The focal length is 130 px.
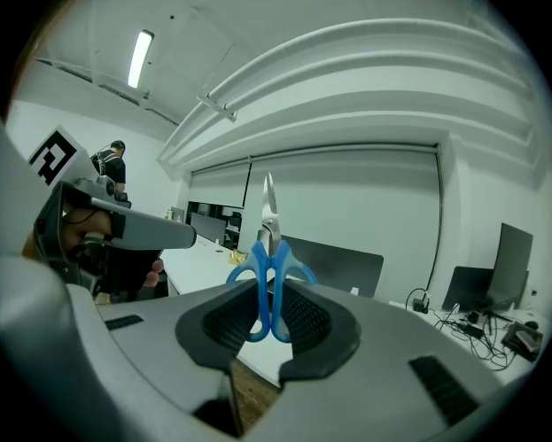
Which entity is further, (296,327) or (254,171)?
(254,171)

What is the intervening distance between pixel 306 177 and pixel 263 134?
61.6 cm

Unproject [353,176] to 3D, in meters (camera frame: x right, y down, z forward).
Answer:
(0.595, -0.338, 0.913)

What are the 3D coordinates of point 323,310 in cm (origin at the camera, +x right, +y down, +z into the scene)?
(2.5, 4.8, 6.2)

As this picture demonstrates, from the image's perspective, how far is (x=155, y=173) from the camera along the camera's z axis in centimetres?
223.1

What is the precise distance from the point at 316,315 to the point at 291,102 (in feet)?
4.426

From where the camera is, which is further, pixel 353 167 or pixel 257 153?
pixel 257 153

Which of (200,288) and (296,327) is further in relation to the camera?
(200,288)

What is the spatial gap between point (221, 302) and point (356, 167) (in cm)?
115.5

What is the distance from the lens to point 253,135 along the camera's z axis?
124.6cm

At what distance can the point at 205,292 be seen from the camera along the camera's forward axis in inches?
2.90

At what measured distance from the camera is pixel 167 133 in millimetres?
2249

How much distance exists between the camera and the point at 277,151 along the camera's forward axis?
1291 millimetres

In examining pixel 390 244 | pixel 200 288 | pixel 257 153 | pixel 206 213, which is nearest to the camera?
pixel 200 288

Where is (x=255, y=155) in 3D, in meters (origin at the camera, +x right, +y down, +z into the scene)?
(-0.240, -0.772, 1.456)

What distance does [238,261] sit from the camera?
0.889 m

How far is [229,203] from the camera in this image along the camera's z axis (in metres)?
1.665

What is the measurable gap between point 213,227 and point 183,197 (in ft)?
5.568

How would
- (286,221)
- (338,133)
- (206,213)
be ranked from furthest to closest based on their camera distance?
(206,213) > (286,221) > (338,133)

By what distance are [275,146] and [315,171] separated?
488 millimetres

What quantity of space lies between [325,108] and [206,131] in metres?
1.792

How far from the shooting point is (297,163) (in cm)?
119.4

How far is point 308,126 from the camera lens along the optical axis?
35.92 inches
